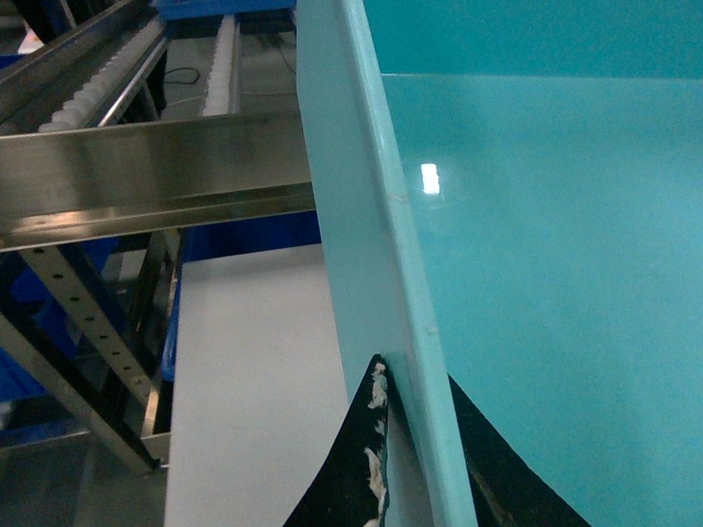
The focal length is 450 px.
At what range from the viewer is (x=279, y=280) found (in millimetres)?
514

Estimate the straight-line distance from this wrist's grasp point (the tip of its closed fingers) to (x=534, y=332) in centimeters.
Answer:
9.4

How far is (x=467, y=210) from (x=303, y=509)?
14.6 cm

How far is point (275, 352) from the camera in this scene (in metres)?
0.433

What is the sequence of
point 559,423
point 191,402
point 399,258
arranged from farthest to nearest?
1. point 191,402
2. point 559,423
3. point 399,258

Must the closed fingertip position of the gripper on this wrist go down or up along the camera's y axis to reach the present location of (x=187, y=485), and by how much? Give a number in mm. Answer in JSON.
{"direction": "down", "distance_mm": 150}

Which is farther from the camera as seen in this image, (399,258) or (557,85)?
(557,85)

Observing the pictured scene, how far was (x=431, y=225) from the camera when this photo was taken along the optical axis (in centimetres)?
17.7

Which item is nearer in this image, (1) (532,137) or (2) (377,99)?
(2) (377,99)

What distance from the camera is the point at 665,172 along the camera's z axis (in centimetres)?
21.2

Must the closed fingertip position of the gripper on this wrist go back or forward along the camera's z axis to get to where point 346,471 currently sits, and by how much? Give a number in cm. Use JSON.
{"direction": "back", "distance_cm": 3.6}

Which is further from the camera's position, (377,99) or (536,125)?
(536,125)

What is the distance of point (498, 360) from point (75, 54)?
29.22 inches

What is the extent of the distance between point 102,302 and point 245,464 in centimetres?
43.9

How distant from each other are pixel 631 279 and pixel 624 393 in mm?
50

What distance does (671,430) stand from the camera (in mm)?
165

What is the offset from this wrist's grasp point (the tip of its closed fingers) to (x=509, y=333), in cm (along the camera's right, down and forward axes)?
(4.8, 0.1, 6.9)

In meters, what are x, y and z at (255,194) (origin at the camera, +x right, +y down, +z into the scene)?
(-0.097, -0.072, 0.418)

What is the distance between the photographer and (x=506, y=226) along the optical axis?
18.5 centimetres

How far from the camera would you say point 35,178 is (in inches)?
14.72

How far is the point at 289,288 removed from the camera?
0.501 m

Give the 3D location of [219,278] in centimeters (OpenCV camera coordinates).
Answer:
(-16.3, 0.7, 52.1)

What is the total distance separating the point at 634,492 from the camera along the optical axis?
155mm

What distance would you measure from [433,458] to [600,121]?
0.210m

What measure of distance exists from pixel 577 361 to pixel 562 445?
3.4 centimetres

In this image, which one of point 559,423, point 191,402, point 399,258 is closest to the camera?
point 399,258

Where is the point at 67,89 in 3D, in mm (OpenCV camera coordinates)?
(-365, -229, 560)
